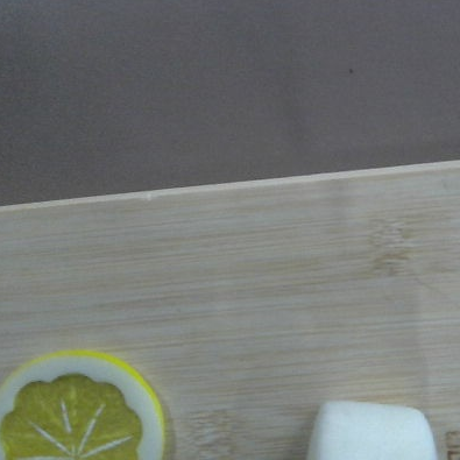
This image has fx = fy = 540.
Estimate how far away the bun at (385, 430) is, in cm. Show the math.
True size ≈ 3.3 cm
Endpoints: (312, 430), (431, 430)
Apparent size = 431 − 312 = 119 px
Depth = focal length × true size / apparent size = 540 × 3.3 / 119 = 15.0 cm
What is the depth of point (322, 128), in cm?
18.3
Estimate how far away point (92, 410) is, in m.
0.170
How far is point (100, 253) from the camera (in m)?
0.172
